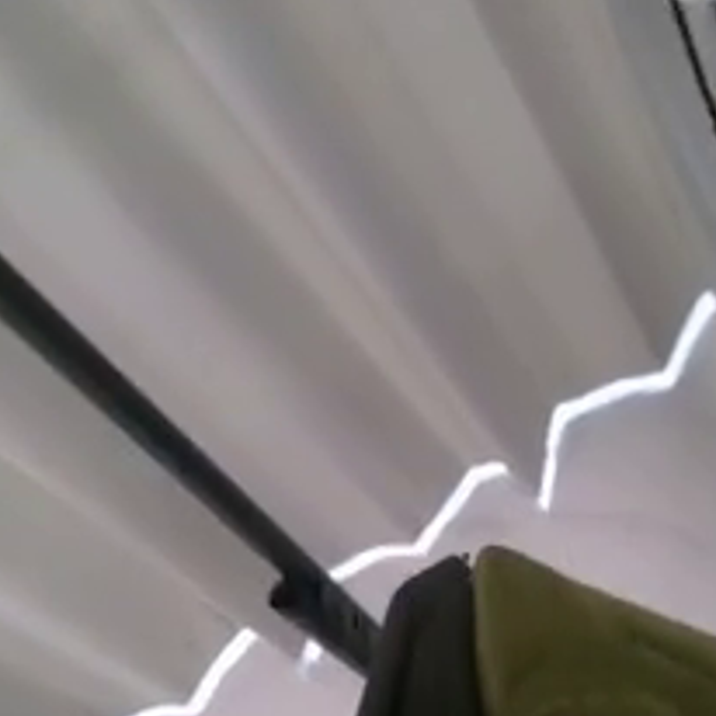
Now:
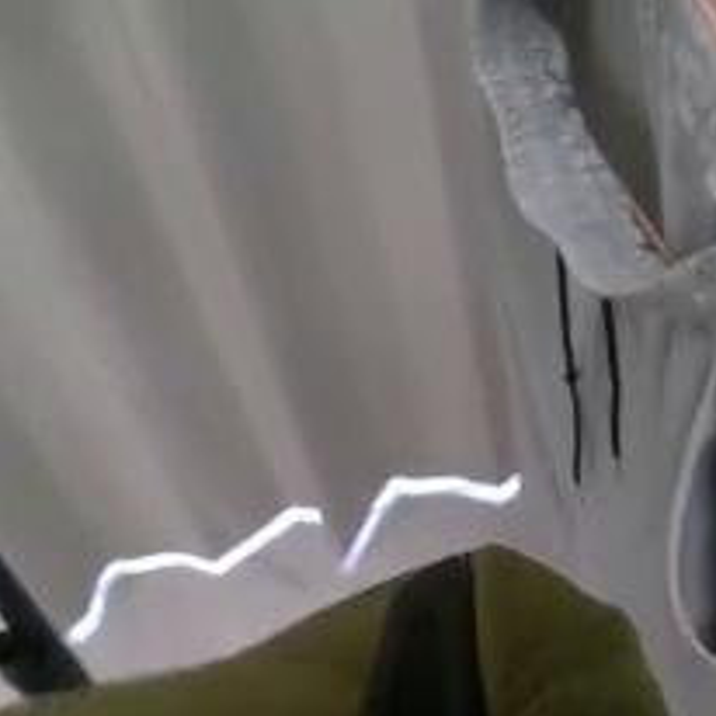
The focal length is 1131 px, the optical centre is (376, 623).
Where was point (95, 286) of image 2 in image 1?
[227, 318]
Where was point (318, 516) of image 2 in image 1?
[500, 467]
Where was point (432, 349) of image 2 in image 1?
[549, 259]
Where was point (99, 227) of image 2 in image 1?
[213, 261]
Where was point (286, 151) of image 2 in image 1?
[353, 121]
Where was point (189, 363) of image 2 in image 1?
[331, 360]
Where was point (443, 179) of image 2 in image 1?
[504, 87]
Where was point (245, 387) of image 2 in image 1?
[388, 364]
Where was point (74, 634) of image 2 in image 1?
[313, 657]
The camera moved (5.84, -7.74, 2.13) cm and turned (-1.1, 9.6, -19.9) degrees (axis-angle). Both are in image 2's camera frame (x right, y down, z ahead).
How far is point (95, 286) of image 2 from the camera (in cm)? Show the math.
Match in image 1: (227, 318)
Lens distortion: small
Without the rotation = (227, 318) rotated by (1.1, -9.6, 19.9) degrees = (153, 219)
Parallax in y = 219 - 286 = -67 px
Pixels from centre = 219 - 623 = -404 px
Depth = (focal length · move down - pixels from centre · move ahead) / parallax = (1131 · (-7.74) - (-404) · 2.13) / (-67) = (-8753.94 - (-860.52)) / (-67) = -7893.42 / (-67) = 117.8 cm
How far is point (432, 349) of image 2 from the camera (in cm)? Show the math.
Match in image 1: (549, 259)
Lens distortion: small
Without the rotation = (549, 259) rotated by (1.1, -9.6, 19.9) degrees = (478, 290)
Parallax in y = 290 - 349 = -59 px
Pixels from centre = 290 - 623 = -333 px
Depth = (focal length · move down - pixels from centre · move ahead) / parallax = (1131 · (-7.74) - (-333) · 2.13) / (-59) = (-8753.94 - (-709.29)) / (-59) = -8044.65 / (-59) = 136.3 cm
